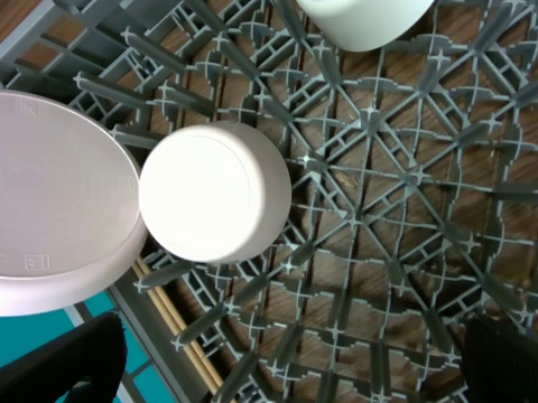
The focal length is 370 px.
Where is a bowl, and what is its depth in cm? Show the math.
Position in the image: (215, 193)
Opposite edges: (140, 192), (290, 192)
Span in pixels = 290 - 140 = 150 px
True span ~ 11.2 cm
Distance = focal length * true span / span in pixels = 370 * 11.2 / 150 = 27.6 cm
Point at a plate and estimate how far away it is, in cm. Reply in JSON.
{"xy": [28, 202], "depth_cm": 24.7}
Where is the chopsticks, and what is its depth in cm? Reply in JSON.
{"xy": [166, 314], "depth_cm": 34.3}
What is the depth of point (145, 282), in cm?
27.8
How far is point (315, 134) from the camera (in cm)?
32.5
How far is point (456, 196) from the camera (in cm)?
29.5
